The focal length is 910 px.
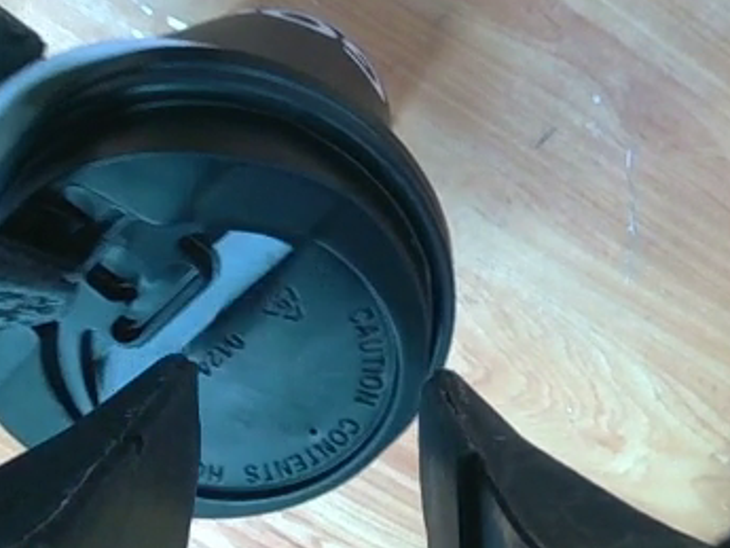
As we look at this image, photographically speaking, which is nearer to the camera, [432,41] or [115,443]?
[115,443]

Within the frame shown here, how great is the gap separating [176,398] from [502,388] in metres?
0.18

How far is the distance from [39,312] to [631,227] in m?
0.18

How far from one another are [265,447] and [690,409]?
0.17m

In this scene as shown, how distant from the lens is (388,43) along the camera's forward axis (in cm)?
24.8

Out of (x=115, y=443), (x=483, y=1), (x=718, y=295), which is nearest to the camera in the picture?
(x=115, y=443)

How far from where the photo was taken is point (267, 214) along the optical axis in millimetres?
141

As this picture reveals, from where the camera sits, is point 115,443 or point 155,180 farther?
point 155,180

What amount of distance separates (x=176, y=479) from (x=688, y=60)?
0.595ft

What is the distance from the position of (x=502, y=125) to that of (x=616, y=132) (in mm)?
31

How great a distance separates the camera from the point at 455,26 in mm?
244

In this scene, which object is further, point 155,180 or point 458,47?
point 458,47

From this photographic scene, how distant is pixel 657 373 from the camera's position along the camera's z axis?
11.16 inches

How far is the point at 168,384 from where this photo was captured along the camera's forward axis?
0.420ft

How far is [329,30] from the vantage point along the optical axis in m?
0.25

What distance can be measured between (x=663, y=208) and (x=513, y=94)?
0.179 ft

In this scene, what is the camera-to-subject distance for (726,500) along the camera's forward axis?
30.1 centimetres

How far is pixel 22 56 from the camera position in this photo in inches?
5.81

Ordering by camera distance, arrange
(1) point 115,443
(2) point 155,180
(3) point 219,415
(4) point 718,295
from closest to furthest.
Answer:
(1) point 115,443 < (2) point 155,180 < (3) point 219,415 < (4) point 718,295

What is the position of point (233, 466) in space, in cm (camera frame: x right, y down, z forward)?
(-2.4, 3.5, 16.7)

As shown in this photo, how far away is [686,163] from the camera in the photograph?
0.25m

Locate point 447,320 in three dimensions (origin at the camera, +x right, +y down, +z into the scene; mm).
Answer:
(15, 8, 164)

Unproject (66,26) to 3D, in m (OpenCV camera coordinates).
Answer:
(-0.085, -0.070, 0.255)
